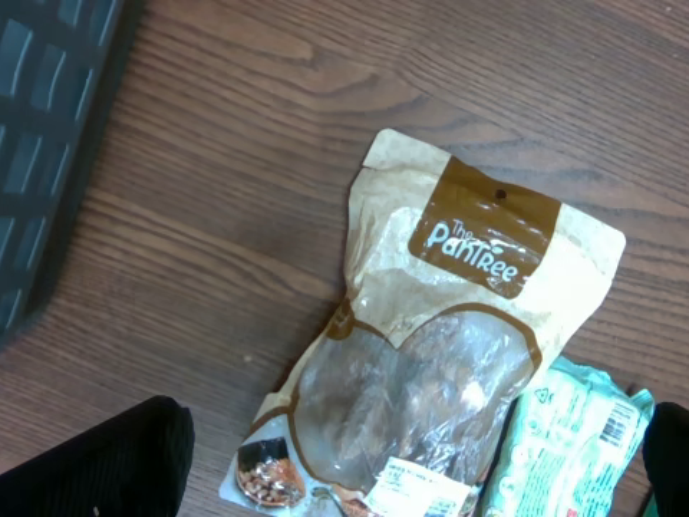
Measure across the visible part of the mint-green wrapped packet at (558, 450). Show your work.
Physical span ≈ 7.3 cm
Edges: (506, 429), (622, 476)
Span in the image = √((622 − 506)² + (476 − 429)²) = 125 px
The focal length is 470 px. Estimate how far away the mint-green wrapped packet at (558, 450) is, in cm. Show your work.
Depth = focal length × physical span ÷ span in the image = 470 × 7.3 ÷ 125 = 27.4 cm
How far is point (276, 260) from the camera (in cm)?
27.2
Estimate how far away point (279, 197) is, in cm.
27.0
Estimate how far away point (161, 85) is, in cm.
26.1
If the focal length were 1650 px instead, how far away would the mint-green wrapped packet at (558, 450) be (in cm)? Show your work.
Depth = focal length × physical span ÷ span in the image = 1650 × 7.3 ÷ 125 = 96.4 cm
